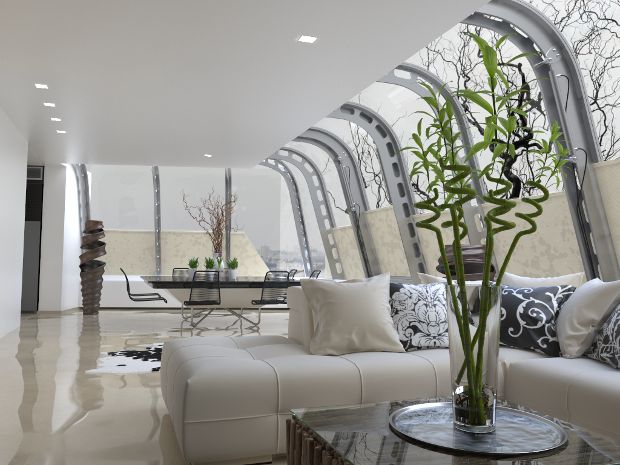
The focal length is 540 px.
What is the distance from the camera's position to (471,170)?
6.28ft

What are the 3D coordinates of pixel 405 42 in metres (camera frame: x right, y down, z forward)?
(0.81, -1.61, 4.55)

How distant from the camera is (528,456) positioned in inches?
65.7

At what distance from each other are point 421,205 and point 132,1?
2966 millimetres

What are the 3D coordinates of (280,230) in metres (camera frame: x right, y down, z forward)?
(-0.68, -0.03, 12.23)

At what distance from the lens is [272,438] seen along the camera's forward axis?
105 inches

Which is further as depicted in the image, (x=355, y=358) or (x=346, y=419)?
(x=355, y=358)

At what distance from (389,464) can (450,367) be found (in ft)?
1.71

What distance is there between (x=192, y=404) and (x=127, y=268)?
1013 cm

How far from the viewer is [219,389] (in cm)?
259

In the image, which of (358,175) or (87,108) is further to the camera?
(358,175)

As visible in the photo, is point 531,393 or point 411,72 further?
point 411,72

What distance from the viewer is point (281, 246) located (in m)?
12.3

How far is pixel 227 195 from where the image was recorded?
11634mm

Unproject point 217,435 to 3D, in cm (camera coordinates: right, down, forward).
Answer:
(-44, 97, 256)

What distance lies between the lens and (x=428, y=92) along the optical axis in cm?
611

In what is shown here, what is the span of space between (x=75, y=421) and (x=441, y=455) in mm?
2627

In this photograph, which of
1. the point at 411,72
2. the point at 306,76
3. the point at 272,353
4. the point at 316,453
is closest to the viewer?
the point at 316,453

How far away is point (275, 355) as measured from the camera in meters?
3.20

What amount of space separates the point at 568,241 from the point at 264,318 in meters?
6.12

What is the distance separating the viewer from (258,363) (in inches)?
112

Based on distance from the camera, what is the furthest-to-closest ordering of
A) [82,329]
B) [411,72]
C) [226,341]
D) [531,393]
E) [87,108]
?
1. [82,329]
2. [87,108]
3. [411,72]
4. [226,341]
5. [531,393]

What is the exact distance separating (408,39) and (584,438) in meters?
3.53
